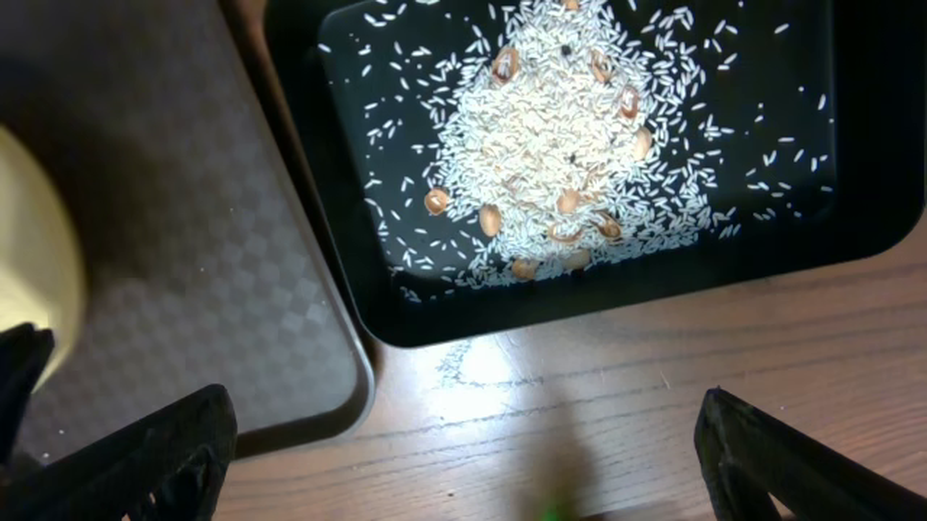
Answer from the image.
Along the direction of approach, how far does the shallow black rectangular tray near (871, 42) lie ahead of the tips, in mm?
162 millimetres.
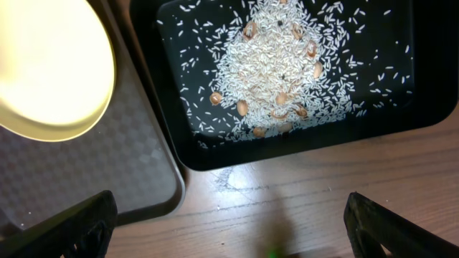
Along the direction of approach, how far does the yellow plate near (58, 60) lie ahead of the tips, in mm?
199 millimetres.
